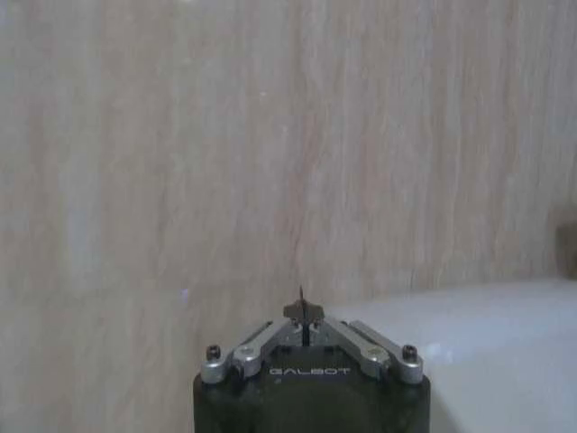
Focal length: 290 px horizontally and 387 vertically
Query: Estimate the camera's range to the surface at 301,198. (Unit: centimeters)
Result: 44.3
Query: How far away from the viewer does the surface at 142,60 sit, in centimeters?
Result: 36.6
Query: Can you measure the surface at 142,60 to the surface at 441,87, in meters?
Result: 0.462
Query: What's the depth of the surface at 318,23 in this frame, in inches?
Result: 16.9
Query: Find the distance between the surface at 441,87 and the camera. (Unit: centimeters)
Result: 49.7
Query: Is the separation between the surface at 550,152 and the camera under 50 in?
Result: yes
